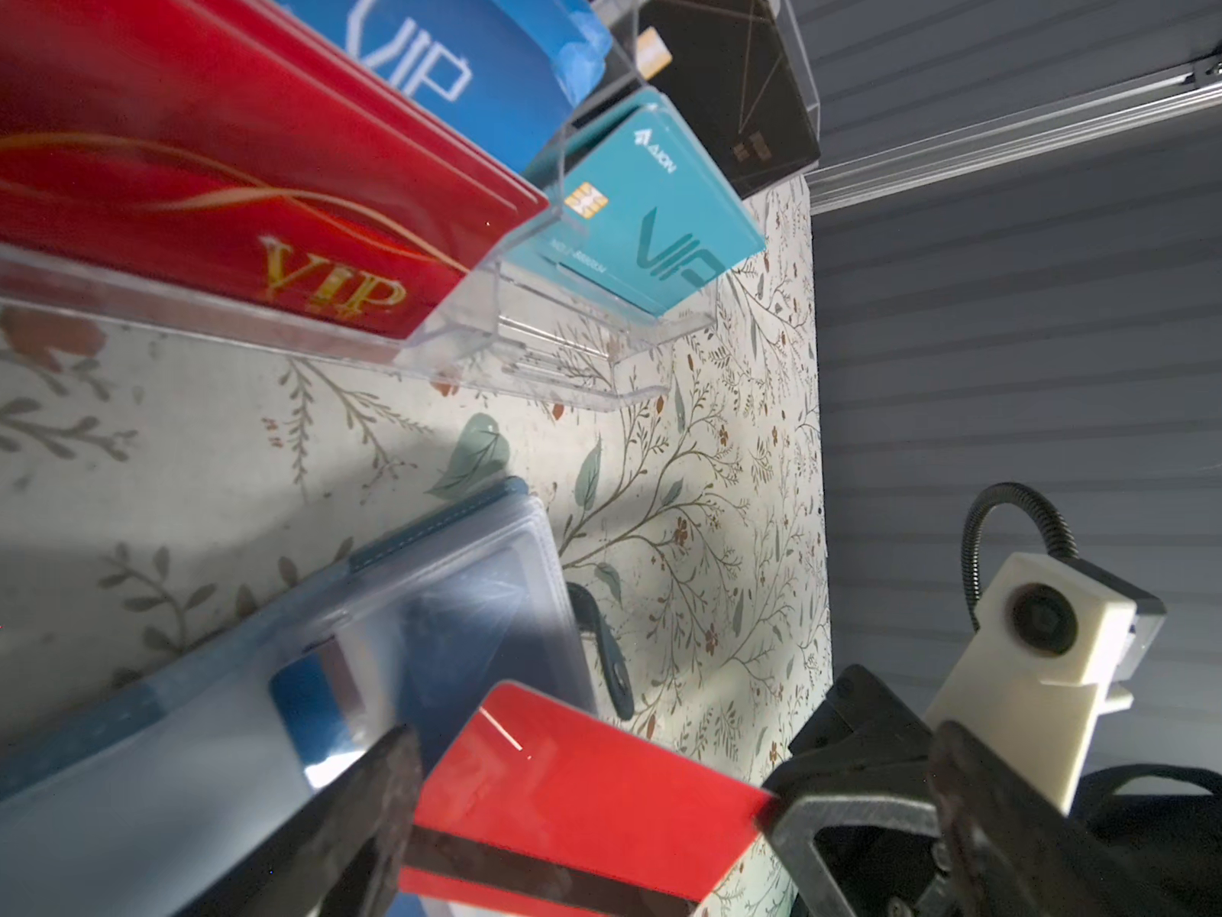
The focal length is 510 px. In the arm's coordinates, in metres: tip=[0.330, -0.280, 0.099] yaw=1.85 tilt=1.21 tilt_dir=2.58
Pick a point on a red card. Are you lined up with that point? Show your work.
Red card: at (546, 769)
Spot straight below the gripper: (510, 730)
Gap right in the picture ~ 0.005 m
Gap up in the picture ~ -0.008 m
Picture right, in the arm's axes = (cos(yaw), sin(yaw)) = (cos(1.85), sin(1.85)) = (-0.276, 0.961)
Picture up, in the arm's axes = (-sin(yaw), cos(yaw)) = (-0.961, -0.276)
Move = gap right * picture right + gap up * picture up = 0.005 * (-0.276, 0.961) + (-0.008) * (-0.961, -0.276) = (0.006, 0.007) m
New position = tip + move = (0.330, -0.280) + (0.006, 0.007) = (0.336, -0.273) m
Distance to move = sqrt(0.006**2 + 0.007**2) = 0.009 m
Lined up (within 0.02 m)? 0.009 < 0.02, so yes
